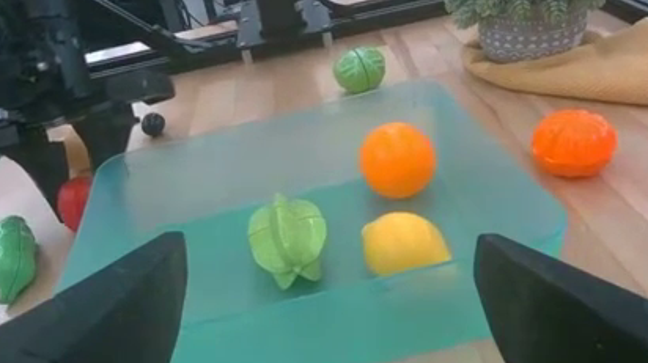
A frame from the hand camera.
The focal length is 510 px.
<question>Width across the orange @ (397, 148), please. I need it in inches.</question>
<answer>Roughly 2.0 inches</answer>
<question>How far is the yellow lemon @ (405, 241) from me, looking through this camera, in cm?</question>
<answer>Roughly 29.0 centimetres</answer>
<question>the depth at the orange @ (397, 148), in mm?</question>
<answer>Roughly 350 millimetres</answer>
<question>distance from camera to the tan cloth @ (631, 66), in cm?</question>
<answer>Roughly 41.2 centimetres</answer>
